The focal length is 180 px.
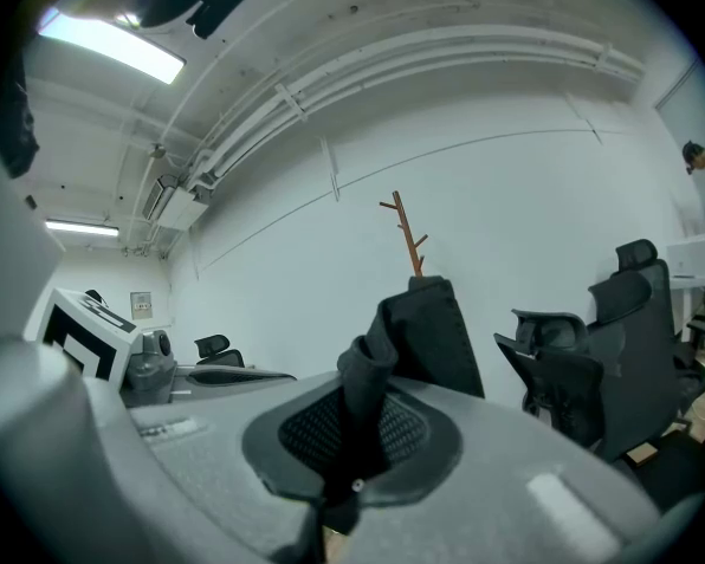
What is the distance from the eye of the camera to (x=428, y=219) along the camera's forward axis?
3.450ft

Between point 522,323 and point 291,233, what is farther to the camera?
point 291,233

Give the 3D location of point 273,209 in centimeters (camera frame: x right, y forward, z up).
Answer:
(-75.2, 156.2, 68.5)

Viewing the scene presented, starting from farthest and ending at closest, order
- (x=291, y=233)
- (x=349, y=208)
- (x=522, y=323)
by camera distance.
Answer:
(x=291, y=233), (x=349, y=208), (x=522, y=323)

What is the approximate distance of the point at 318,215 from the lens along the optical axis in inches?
53.68

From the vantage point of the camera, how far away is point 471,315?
3.125 ft

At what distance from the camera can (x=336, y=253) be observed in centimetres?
130.4

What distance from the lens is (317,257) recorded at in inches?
53.76

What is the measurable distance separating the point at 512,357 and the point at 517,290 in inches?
18.78

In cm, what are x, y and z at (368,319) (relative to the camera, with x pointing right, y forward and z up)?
(10.9, 121.0, -26.1)

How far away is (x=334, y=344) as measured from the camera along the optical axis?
4.299 ft

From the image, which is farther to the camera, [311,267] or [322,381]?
[311,267]

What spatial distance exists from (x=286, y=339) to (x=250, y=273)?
2.538 feet

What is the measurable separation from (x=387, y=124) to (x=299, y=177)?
0.876 meters

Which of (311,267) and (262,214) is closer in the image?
(311,267)

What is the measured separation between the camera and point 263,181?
164.2 cm

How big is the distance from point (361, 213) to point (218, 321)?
83.86 inches

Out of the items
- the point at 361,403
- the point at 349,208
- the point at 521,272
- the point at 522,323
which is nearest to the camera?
the point at 361,403

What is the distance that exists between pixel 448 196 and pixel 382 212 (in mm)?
451

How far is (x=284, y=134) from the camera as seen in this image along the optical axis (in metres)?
1.565

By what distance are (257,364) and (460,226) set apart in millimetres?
2159

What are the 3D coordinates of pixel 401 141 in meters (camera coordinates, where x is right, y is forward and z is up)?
(0.362, 1.105, 1.058)

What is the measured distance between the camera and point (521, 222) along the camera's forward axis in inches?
32.20
